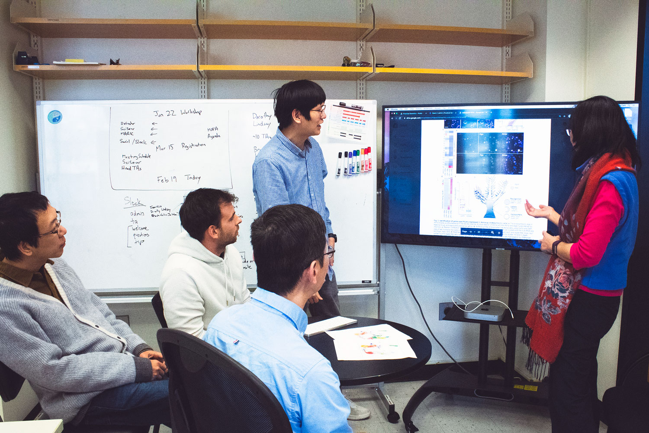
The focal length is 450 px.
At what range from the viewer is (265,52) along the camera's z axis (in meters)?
2.61

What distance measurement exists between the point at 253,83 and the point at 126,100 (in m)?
0.69

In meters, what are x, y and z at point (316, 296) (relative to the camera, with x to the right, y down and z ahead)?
(-0.04, 0.36, 2.03)

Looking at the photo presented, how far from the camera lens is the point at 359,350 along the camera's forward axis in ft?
4.71

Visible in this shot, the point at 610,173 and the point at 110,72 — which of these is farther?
the point at 110,72

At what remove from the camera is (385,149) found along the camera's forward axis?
2.49 metres

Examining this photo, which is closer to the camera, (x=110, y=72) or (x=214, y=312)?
(x=214, y=312)

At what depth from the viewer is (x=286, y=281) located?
96 centimetres

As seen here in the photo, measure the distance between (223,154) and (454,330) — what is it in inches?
72.9

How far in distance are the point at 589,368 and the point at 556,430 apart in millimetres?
293

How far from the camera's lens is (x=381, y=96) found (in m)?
2.73

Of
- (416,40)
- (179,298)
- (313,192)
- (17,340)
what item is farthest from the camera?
(416,40)

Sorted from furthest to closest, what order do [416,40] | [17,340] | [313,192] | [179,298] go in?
[416,40] > [313,192] > [179,298] > [17,340]

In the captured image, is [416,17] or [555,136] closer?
[555,136]

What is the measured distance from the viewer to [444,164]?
2.42 meters

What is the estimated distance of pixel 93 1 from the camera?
2.46m

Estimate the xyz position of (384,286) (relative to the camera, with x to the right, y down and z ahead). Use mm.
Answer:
(345, 402, 2600)

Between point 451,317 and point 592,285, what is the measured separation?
0.82 meters

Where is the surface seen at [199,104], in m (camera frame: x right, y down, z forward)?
(-0.66, -0.59, 2.40)

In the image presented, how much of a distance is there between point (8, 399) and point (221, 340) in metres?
0.89

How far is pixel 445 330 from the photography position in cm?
296

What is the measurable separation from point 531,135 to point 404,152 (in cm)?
64

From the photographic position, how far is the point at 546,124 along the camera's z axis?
225cm
